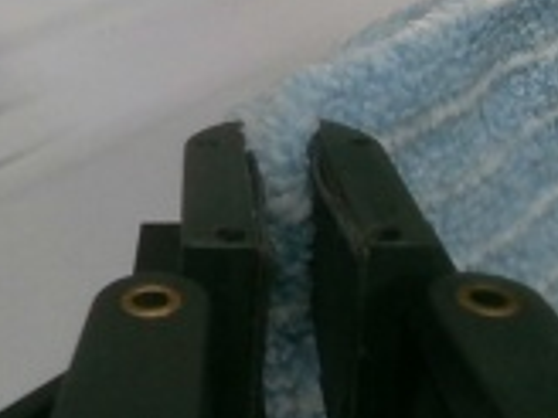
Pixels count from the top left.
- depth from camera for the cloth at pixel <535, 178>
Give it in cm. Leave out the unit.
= 14.5
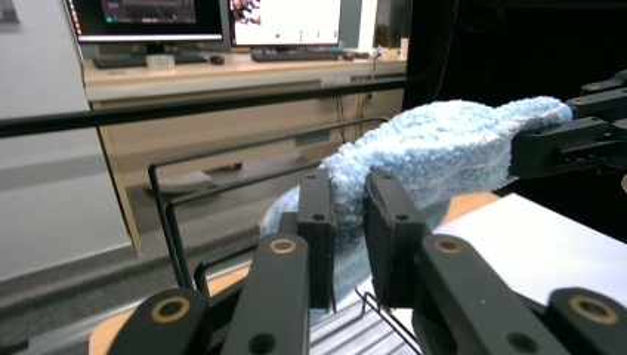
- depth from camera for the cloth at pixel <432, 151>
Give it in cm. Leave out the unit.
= 11.9
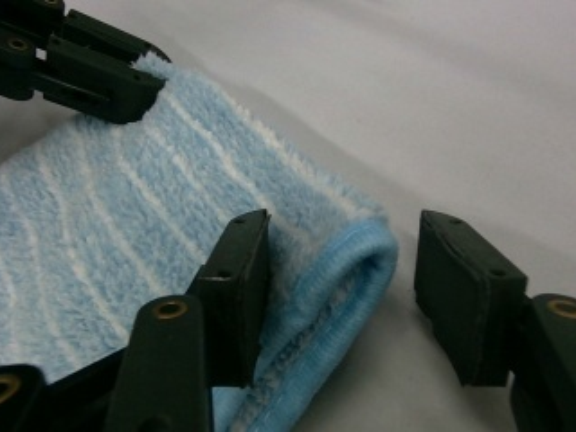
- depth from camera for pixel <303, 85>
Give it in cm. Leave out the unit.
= 15.7
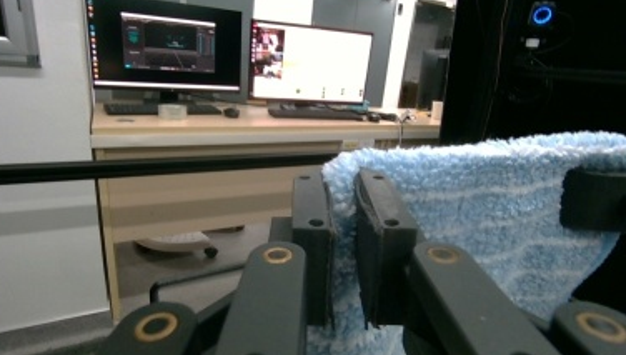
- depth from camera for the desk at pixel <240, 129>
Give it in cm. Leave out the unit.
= 130.3
